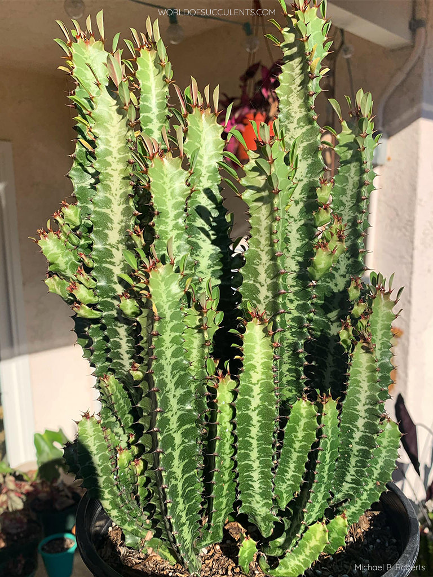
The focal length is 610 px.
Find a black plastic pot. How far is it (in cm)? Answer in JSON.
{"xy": [57, 518], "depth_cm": 159.8}
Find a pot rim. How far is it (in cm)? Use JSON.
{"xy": [57, 537], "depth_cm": 153.4}
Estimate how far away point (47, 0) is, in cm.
124.1
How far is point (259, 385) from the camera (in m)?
0.77
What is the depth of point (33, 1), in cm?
124.5
